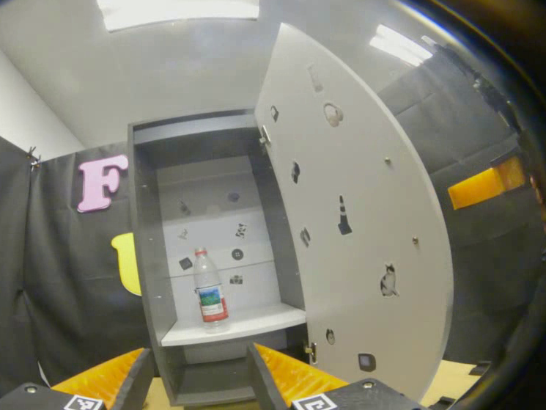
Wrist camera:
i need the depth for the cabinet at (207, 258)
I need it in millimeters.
576 mm
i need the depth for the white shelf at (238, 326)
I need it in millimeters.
545 mm
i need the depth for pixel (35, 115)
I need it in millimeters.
1225 mm
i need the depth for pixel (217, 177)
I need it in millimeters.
965 mm
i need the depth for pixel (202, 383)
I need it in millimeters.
479 mm
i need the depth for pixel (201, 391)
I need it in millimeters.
431 mm
